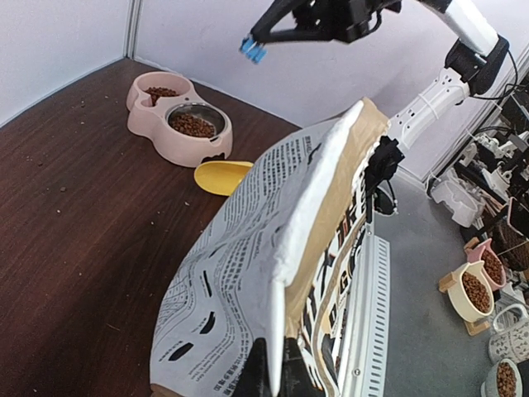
distance from fingertips to the yellow scoop? Reply in plain English.

I estimate 0.363 m.

State the distance between the gripper fingertips and the pink double bowl at (186, 150). Reply in plain English.

About 0.421 m straight-line.

